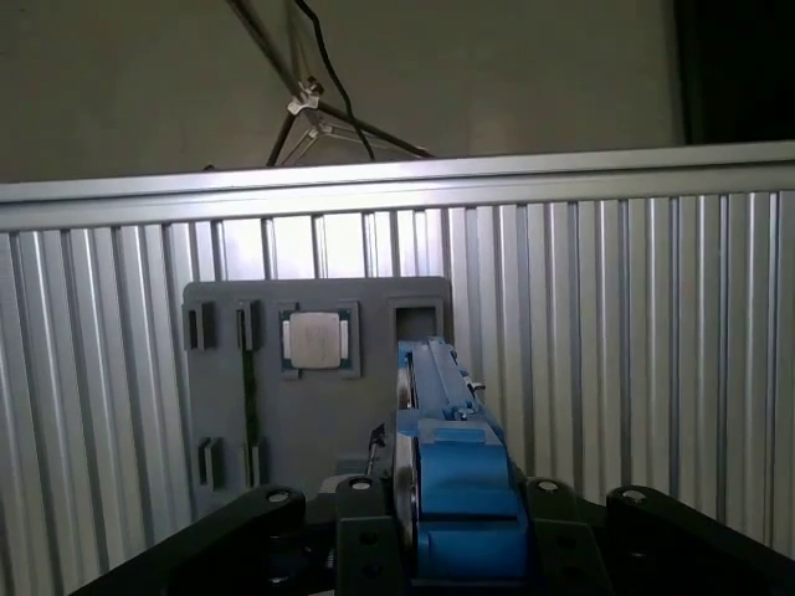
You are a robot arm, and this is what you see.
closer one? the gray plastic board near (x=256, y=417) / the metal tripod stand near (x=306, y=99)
The gray plastic board.
